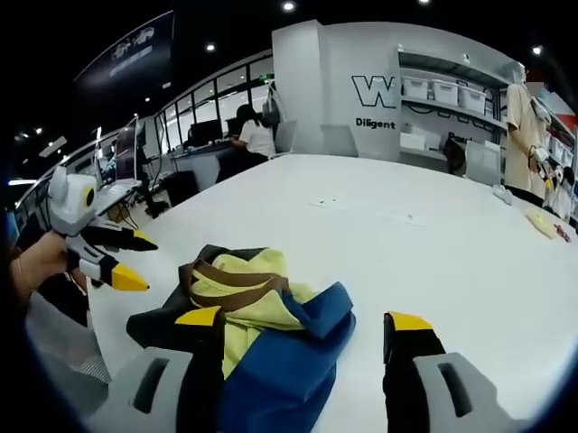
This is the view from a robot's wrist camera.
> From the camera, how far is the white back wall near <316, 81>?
6.1 ft
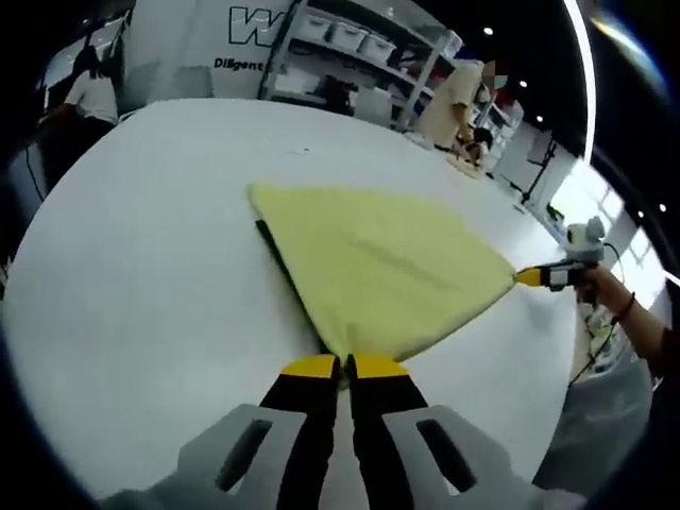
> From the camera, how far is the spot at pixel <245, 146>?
1.1 ft
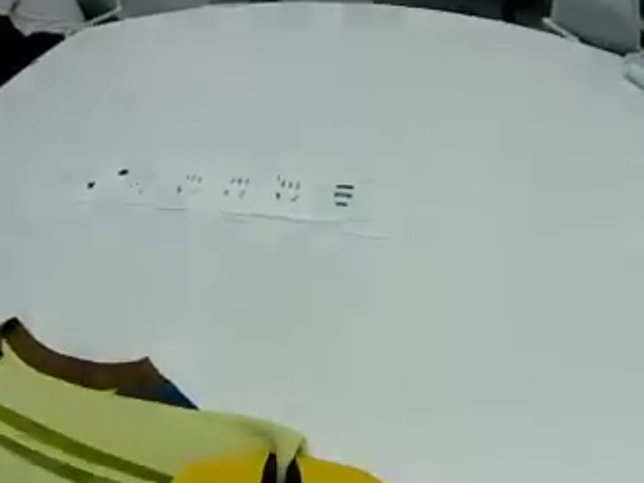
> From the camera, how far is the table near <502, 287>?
0.8 ft
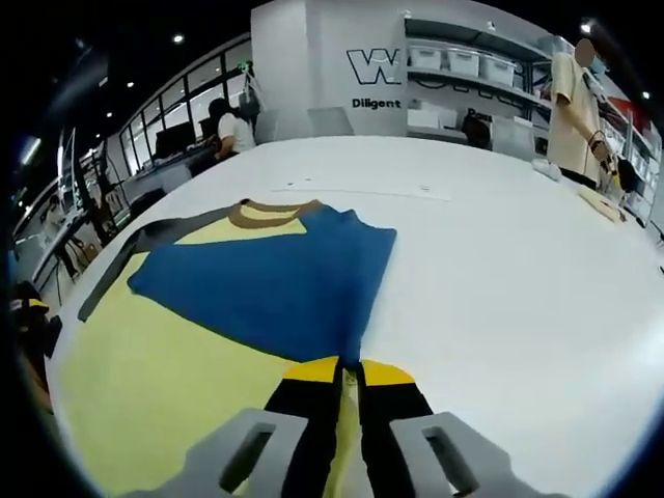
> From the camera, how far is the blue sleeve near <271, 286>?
0.5 ft
